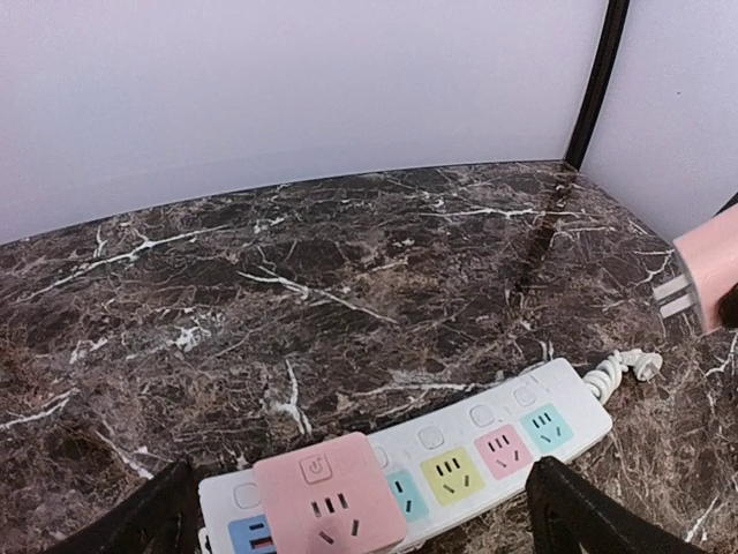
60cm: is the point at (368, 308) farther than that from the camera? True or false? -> false
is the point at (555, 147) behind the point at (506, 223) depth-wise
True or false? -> true
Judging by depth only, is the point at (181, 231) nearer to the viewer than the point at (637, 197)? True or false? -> true
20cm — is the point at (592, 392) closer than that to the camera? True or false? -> false
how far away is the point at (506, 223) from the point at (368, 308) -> 25.4cm
